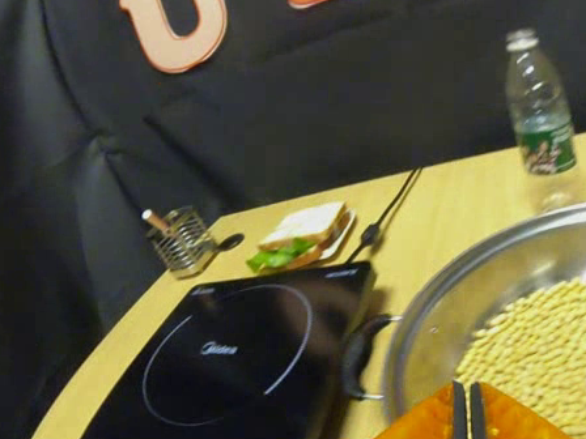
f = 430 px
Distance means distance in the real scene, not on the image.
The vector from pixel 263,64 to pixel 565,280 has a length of 72.6 centimeters.
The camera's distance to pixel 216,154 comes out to 97.7 centimeters.
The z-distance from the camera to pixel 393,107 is 74.2 centimeters.
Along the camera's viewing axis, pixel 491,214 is 47.8 centimeters out.
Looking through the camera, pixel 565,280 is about 28.3 centimeters away.
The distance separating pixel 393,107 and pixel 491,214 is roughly 35.8 centimeters.
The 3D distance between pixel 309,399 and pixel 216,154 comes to 78.4 centimeters.
